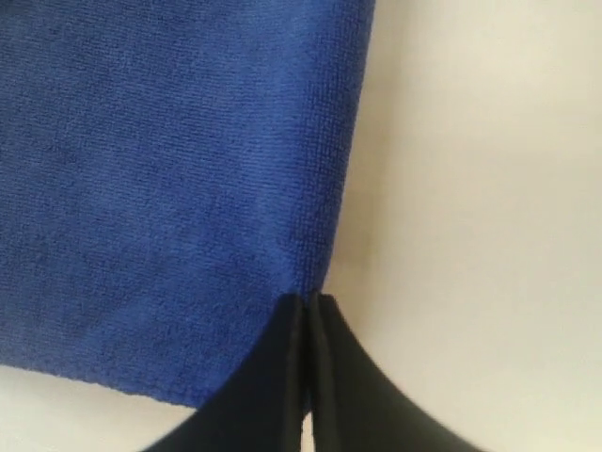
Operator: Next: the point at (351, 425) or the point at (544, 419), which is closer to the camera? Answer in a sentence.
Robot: It looks like the point at (351, 425) is nearer.
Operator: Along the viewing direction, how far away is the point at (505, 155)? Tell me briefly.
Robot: About 0.150 m from the camera.
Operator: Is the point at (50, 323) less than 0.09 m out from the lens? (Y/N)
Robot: N
